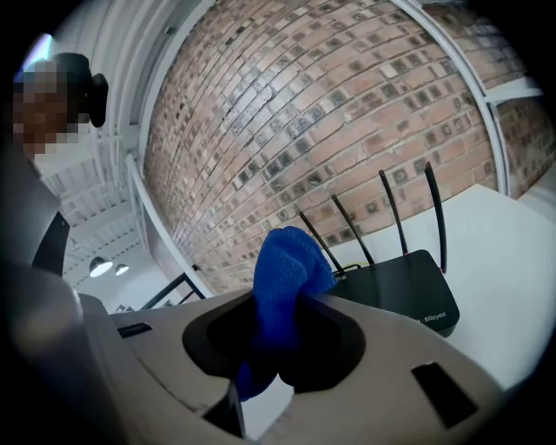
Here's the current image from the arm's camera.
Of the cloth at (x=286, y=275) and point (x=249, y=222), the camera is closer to the cloth at (x=286, y=275).
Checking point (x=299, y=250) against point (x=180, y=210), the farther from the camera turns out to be point (x=180, y=210).
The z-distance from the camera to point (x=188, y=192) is 904 millimeters.
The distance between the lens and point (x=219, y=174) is 680 millimeters.
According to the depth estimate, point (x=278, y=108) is 414 millimeters from the camera.
